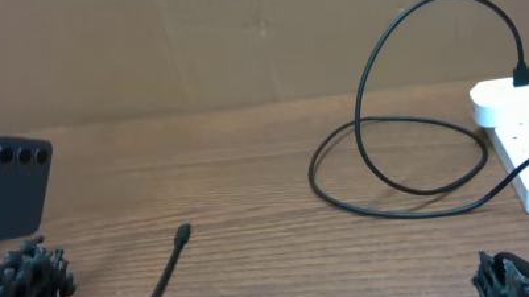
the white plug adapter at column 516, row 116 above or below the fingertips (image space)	above
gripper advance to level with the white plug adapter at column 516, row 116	0.301 meters
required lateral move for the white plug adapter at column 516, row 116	right
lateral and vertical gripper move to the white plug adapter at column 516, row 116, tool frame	0.225 meters to the right, 0.099 meters down
